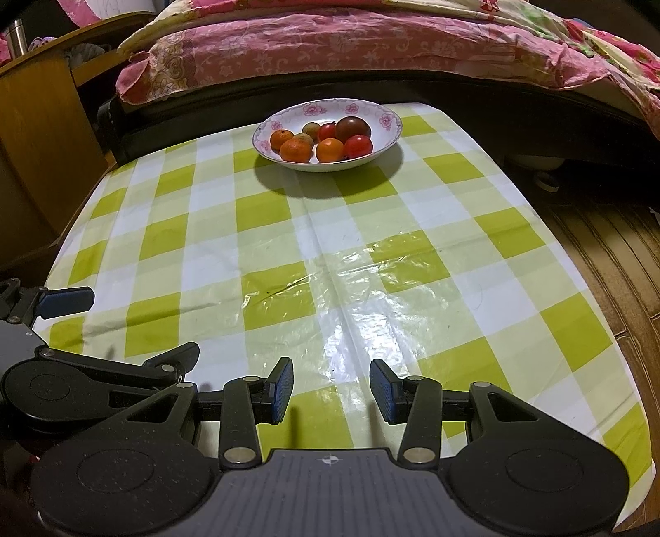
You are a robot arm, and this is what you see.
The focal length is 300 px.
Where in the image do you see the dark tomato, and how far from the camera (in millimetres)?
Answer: (353,127), 307 mm
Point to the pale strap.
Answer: I don't see the pale strap anywhere in the frame.
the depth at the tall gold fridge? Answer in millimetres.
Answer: I can't see the tall gold fridge here.
